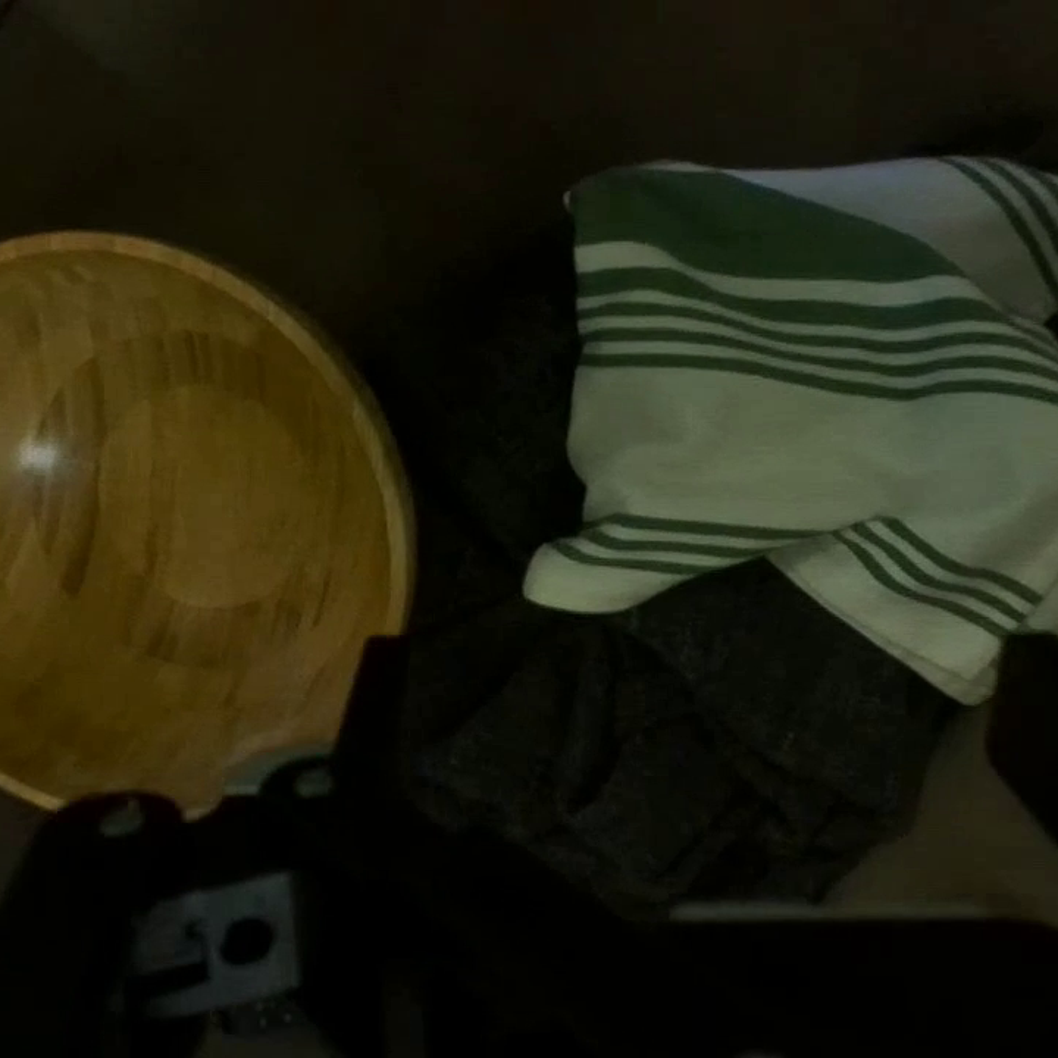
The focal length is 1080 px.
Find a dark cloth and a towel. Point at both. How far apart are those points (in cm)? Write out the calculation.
Dark cloth: at (684, 739), depth: about 55.7 cm
Towel: at (839, 420), depth: about 53.2 cm
Gap across the image: about 17.8 cm
Depth gap = 55.7 - 53.2 = 2.5 cm
Total distance = sqrt(gap across the image^2 + depth gap^2) = sqrt(17.8^2 + 2.5^2) = 18.0 cm
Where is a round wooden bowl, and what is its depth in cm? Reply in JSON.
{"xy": [122, 516], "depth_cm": 61.8}
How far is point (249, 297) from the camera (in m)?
0.460
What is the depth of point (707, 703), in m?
0.544
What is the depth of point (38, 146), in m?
0.591
